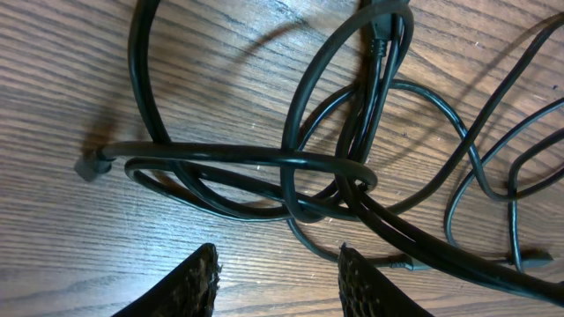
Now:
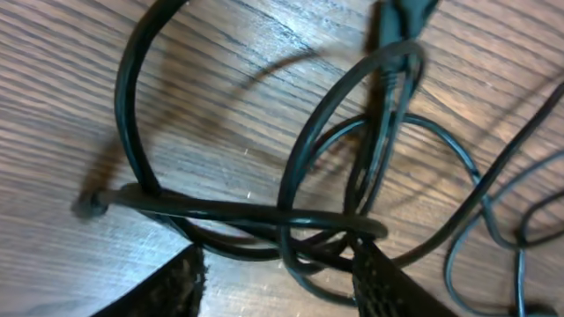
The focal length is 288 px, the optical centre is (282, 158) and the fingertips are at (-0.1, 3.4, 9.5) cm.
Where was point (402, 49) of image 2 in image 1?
[390, 7]
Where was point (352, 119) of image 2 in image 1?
[346, 88]
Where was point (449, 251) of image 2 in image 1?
[449, 207]
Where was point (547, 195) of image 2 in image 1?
[536, 145]
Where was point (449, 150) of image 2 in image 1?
[438, 108]
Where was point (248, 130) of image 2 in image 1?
[253, 105]
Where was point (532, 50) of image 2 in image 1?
[518, 6]
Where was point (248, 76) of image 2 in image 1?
[248, 53]
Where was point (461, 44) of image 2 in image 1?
[448, 6]
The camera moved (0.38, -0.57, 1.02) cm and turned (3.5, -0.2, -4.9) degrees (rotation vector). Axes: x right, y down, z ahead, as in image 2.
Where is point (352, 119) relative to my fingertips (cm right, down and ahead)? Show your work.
Match in image 1: (346, 88)
Lens distortion: small
Without the rotation = (346, 88) rotated by (-3.5, 0.2, 4.9) degrees = (351, 112)
Shift in y = 112 − 119 = -7 px, too small to triangulate
Estimated depth ≈ 14.0 cm
Right of the camera = (x − centre x) × depth ÷ focal length = (352 − 282) × 14.0 ÷ 288 = 3.4 cm
Down from the camera = (y − centre y) × depth ÷ focal length = (119 − 158) × 14.0 ÷ 288 = -1.9 cm
Offset = (right, down, depth) − fingertips = (3.4, -1.9, 14.0) − (-0.1, 3.4, 9.5) = (3.5, -5.3, 4.5) cm
Would the fingertips close on that exact spot? no
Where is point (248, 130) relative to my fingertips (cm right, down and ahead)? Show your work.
Match in image 1: (253, 105)
Lens distortion: small
Without the rotation = (253, 105) rotated by (-3.5, 0.2, 4.9) degrees = (258, 121)
Shift in x = 258 − 248 = 10 px
Pixels from centre = 258 − 282 = -24 px
Depth = (focal length × move right − pixels from centre × move ahead) ÷ shift = (288 × 0.38 − (-24) × 1.02) ÷ 10 = (109.44 − (-24.48)) ÷ 10 = 133.92 ÷ 10 = 13.4 cm
Right of the camera = (x − centre x) × depth ÷ focal length = (248 − 282) × 13.4 ÷ 288 = -1.6 cm
Down from the camera = (y − centre y) × depth ÷ focal length = (130 − 158) × 13.4 ÷ 288 = -1.3 cm
Offset = (right, down, depth) − fingertips = (-1.6, -1.3, 13.4) − (-0.1, 3.4, 9.5) = (-1.5, -4.7, 3.9) cm
Would the fingertips close on that exact spot? no
